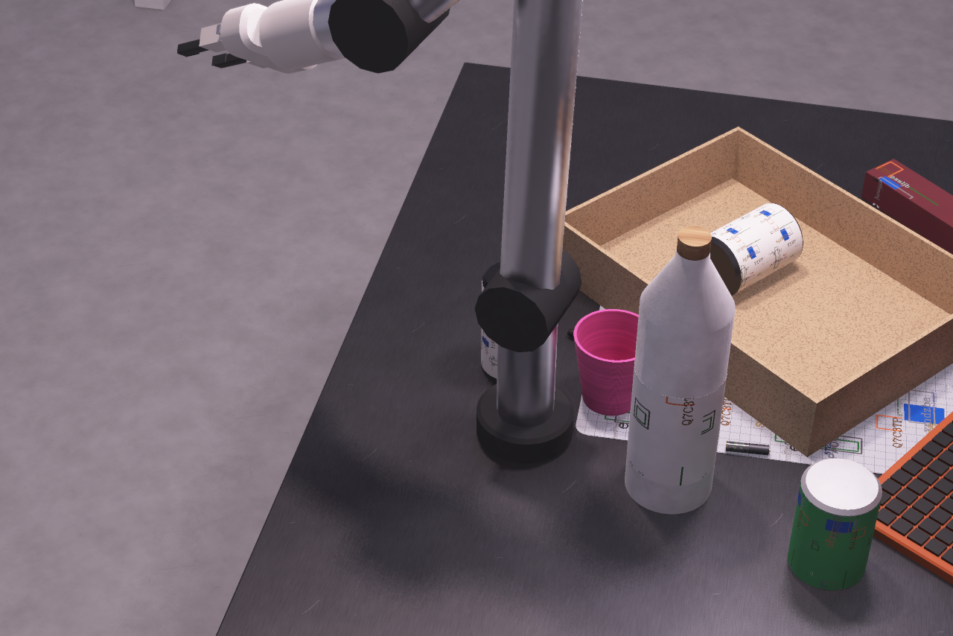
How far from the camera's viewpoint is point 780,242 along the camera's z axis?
1.92 m

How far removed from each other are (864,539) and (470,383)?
0.47 meters

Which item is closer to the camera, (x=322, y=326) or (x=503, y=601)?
(x=503, y=601)

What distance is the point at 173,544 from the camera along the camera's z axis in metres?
2.74

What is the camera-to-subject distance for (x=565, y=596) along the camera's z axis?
62.99 inches

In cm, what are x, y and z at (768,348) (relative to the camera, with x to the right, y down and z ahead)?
(32.2, 3.3, 187.1)

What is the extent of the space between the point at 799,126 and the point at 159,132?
5.977ft

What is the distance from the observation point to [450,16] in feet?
13.28

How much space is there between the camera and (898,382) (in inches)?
70.57

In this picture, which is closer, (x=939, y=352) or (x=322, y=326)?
(x=939, y=352)

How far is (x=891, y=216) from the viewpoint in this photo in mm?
2065

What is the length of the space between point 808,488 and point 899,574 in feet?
0.49

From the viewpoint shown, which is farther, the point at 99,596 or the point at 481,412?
the point at 99,596

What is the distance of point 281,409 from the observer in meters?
2.99

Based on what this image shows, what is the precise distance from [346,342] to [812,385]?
1.673 ft

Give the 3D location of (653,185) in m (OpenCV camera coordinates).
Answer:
(0.210, -0.157, 2.019)

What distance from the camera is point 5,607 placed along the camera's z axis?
2.64 m

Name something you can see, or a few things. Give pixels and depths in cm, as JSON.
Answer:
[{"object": "battery", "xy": [747, 447], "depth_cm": 174.1}]
